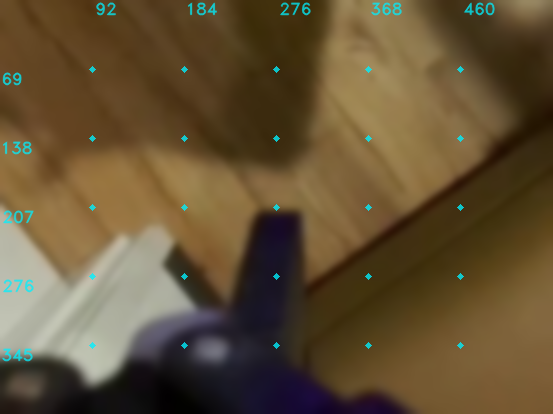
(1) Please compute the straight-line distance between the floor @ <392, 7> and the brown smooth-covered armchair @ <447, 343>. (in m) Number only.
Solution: 0.535
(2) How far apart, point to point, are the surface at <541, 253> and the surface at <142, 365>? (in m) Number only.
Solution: 0.900
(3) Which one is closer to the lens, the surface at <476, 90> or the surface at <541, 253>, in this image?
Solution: surface at <541, 253>
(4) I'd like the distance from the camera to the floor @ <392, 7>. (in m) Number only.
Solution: 1.351
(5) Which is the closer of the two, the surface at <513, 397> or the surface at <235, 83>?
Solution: surface at <513, 397>
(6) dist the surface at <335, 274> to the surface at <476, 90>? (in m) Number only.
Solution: 0.315
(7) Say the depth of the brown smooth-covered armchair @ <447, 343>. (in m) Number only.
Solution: 0.994
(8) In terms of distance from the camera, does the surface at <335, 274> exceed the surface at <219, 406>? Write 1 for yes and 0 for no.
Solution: 1
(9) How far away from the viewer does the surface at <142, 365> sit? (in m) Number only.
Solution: 0.121
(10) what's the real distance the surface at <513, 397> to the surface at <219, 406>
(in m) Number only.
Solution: 0.920
